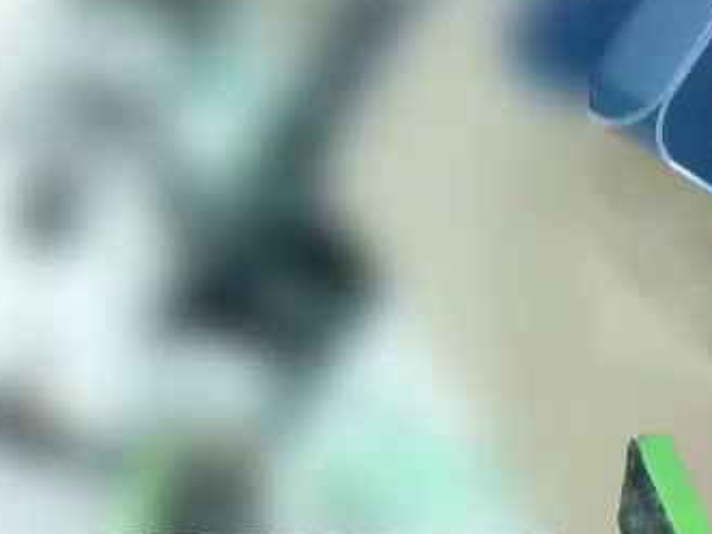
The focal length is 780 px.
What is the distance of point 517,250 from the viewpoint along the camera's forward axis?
611 millimetres

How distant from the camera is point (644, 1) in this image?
0.592m

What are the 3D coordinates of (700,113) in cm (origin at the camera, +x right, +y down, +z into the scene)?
(20.2, -9.1, 42.2)

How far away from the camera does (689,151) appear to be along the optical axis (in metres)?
0.423

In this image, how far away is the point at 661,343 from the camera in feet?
1.569

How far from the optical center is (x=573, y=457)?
506 mm

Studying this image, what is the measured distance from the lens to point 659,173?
0.535m

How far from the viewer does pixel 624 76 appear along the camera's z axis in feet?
1.945

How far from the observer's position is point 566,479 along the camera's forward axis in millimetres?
503

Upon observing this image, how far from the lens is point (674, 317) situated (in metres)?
0.477
